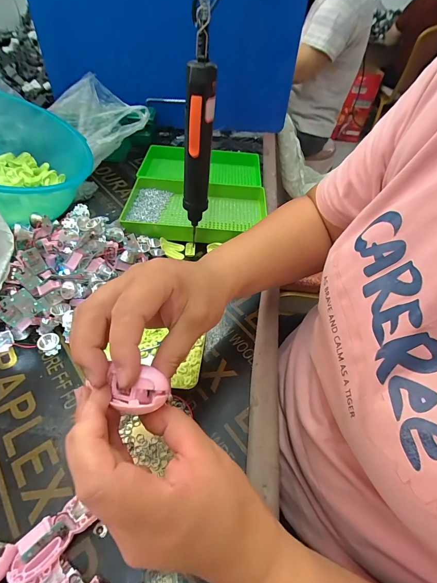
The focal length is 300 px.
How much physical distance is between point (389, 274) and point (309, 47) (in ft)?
3.771

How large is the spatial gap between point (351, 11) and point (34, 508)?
140.3 cm

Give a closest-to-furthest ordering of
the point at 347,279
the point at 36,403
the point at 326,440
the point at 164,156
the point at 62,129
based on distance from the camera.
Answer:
the point at 347,279 → the point at 326,440 → the point at 36,403 → the point at 62,129 → the point at 164,156

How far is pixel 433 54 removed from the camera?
1.997m

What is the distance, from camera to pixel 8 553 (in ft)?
0.767

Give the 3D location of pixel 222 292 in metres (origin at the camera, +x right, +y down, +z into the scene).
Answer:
(0.003, 0.001, 0.259)

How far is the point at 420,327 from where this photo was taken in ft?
0.657

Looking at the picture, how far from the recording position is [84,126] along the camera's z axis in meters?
0.595

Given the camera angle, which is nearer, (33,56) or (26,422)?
(26,422)

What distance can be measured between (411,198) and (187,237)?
1.100ft

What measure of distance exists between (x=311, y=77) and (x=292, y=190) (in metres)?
0.493

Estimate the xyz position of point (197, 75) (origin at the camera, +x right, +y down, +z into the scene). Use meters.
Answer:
(-0.021, -0.221, 0.312)

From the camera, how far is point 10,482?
280mm

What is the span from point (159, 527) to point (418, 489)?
0.149m

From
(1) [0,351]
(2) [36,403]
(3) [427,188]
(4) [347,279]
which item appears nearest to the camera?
(3) [427,188]

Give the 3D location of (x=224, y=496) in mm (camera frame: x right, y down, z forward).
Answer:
(3, 120, 178)

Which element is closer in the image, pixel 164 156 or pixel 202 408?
pixel 202 408

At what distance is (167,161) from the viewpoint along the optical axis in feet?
2.239

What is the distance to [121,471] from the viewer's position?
15.0cm

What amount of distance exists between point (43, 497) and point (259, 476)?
197 millimetres

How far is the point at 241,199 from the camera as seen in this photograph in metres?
0.608

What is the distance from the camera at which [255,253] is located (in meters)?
0.323

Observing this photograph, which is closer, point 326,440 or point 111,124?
point 326,440
